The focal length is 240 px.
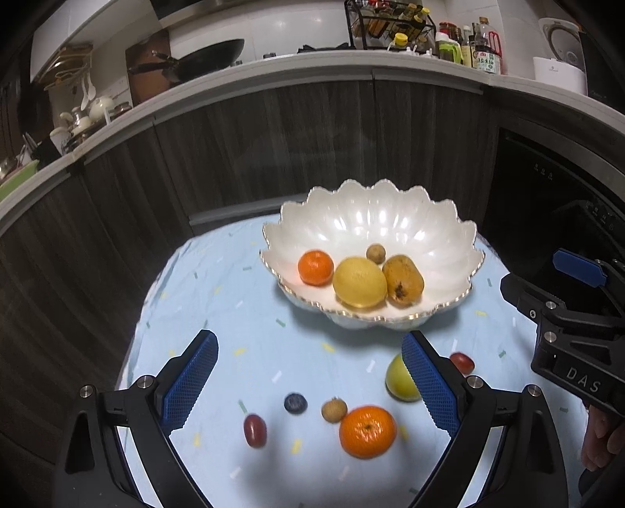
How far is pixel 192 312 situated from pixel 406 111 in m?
0.663

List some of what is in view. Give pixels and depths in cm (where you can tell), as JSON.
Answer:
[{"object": "lemon", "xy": [359, 281], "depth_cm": 24.5}, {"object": "brown fruit", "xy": [403, 279], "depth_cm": 25.0}, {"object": "spice rack", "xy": [390, 23]}, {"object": "red grape", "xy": [255, 430], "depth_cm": 17.3}, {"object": "green fruit", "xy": [399, 381], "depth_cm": 17.8}, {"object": "wok", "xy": [211, 58]}]

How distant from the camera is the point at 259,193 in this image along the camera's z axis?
2.133ft

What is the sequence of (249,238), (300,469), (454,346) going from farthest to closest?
(249,238), (454,346), (300,469)

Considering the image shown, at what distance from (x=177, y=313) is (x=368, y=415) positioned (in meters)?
0.278

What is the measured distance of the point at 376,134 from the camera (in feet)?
1.800

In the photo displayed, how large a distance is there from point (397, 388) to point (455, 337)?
10.2 centimetres

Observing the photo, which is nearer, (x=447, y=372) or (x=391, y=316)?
(x=447, y=372)

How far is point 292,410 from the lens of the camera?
0.629ft

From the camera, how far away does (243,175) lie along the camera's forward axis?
611mm

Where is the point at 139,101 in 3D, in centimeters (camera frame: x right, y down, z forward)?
(-86.4, -83.5, 76.6)

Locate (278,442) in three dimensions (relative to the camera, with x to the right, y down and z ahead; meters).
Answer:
(-0.028, 0.160, 0.173)

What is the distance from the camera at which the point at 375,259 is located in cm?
31.7

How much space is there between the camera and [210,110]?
478mm

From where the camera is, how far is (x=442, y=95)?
457 mm

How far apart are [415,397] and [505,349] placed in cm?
13.2

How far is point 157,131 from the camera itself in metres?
0.488

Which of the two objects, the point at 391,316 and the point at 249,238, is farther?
the point at 249,238
